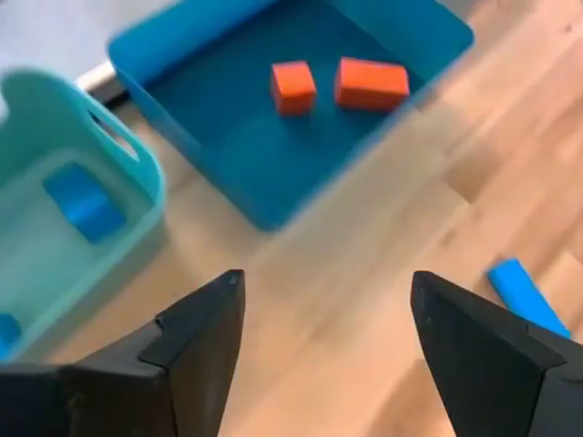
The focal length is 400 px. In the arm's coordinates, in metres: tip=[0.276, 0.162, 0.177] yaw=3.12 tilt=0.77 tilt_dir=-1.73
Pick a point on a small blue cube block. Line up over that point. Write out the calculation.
Small blue cube block: pixel (91, 211)
Spot straight below the gripper: (281, 353)
Error right in the image ≈ -0.139 m
Error up in the image ≈ 0.093 m
Image right, in the arm's axes = (cos(yaw), sin(yaw)) = (cos(3.12), sin(3.12)) = (-1.000, 0.022)
Image up, in the arm's axes = (-sin(yaw), cos(yaw)) = (-0.022, -1.000)
Move = error right × image right + error up × image up = -0.139 × (-1.000, 0.022) + 0.093 × (-0.022, -1.000) = (0.137, -0.096) m
Goal = tip + move = (0.276, 0.162) + (0.137, -0.096) = (0.413, 0.066) m
Length of the move = √(0.137² + (-0.096)²) = 0.167 m
Lined up before the move (within 0.02 m)? 0.167 ≥ 0.02, so no
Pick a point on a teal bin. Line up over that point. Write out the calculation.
Teal bin: pixel (4, 260)
Spot straight below the gripper: (281, 353)
Error right in the image ≈ -0.199 m
Error up in the image ≈ 0.061 m
Image right, in the arm's axes = (cos(yaw), sin(yaw)) = (cos(3.12), sin(3.12)) = (-1.000, 0.022)
Image up, in the arm's axes = (-sin(yaw), cos(yaw)) = (-0.022, -1.000)
Move = error right × image right + error up × image up = -0.199 × (-1.000, 0.022) + 0.061 × (-0.022, -1.000) = (0.198, -0.065) m
Goal = tip + move = (0.276, 0.162) + (0.198, -0.065) = (0.474, 0.097) m
Length of the move = √(0.198² + (-0.065)²) = 0.208 m
Lined up before the move (within 0.02 m)? 0.208 ≥ 0.02, so no
